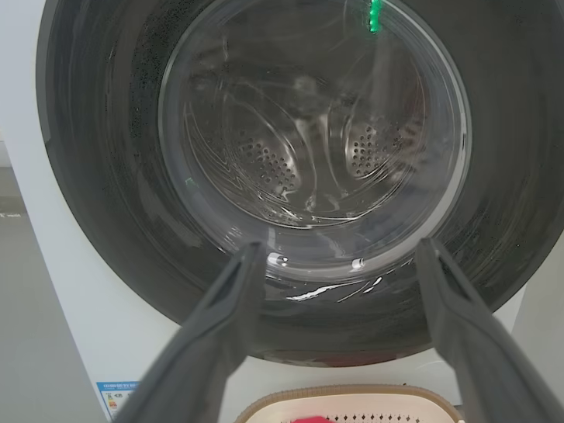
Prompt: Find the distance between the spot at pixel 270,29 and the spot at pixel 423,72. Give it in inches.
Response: Approx. 6.3 inches.

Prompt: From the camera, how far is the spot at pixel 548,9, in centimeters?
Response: Approx. 26.1 centimeters.

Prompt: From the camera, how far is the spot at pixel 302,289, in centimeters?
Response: Approx. 45.3 centimeters.

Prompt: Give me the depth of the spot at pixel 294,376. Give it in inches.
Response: Approx. 21.8 inches.

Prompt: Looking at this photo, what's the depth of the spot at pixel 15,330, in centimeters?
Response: Approx. 88.6 centimeters.

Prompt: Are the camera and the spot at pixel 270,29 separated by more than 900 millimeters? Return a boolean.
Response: False

